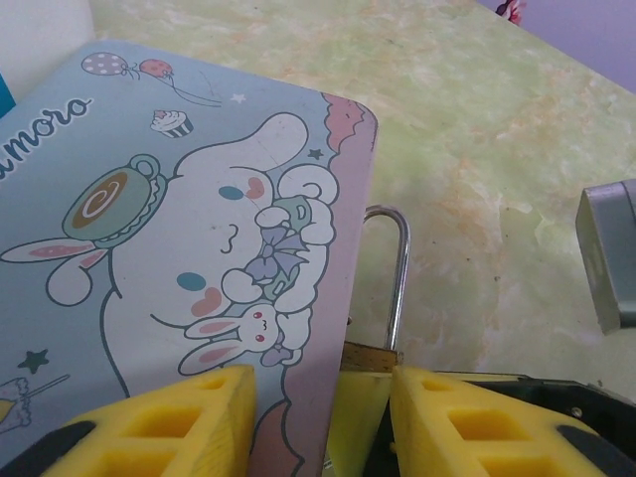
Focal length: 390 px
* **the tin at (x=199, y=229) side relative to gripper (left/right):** Left
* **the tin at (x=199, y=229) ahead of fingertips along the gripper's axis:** 4 cm
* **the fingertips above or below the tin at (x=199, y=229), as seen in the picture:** Below
